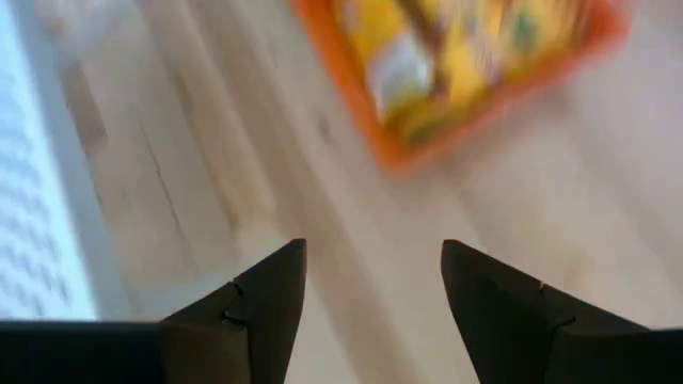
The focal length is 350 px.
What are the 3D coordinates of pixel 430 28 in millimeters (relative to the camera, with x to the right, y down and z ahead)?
(50, -94, 195)

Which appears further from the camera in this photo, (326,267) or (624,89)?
(326,267)

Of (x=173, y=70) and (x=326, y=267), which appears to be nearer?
(x=326, y=267)

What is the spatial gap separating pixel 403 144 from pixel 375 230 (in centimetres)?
6.5

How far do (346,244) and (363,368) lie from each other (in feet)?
0.258

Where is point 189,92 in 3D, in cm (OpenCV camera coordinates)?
(-12.7, -8.5, 28.8)

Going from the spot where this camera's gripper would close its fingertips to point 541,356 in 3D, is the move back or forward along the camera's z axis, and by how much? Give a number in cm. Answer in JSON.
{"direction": "back", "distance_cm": 4.9}

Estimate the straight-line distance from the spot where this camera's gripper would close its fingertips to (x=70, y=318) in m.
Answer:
0.108

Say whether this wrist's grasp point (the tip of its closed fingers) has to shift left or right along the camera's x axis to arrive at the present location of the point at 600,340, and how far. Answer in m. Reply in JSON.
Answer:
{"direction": "right", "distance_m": 0.026}

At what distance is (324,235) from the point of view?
235mm

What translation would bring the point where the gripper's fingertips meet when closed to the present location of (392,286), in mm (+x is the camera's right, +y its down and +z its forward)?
(21, 39, 108)

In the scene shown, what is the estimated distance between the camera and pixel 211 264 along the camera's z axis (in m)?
0.268

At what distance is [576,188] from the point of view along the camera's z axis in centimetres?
18.4

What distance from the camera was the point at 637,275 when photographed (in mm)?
172

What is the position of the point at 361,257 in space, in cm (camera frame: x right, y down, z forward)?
(1.3, 4.1, 22.5)

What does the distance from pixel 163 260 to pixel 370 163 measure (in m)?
0.192

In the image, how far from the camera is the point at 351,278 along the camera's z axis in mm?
227

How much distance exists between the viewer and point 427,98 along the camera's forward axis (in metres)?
0.183

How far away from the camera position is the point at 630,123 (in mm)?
178

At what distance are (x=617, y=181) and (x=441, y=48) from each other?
0.376 feet

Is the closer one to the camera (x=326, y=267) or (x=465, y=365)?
(x=465, y=365)

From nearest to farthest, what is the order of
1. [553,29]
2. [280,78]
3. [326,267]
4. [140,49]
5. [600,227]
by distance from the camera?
1. [553,29]
2. [600,227]
3. [326,267]
4. [280,78]
5. [140,49]

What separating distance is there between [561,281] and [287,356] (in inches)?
6.46

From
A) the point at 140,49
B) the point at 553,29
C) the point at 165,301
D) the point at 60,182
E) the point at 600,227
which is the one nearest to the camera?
the point at 60,182

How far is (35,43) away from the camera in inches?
5.76

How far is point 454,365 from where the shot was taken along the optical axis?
20.0 cm

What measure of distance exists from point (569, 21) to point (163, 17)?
31.1cm
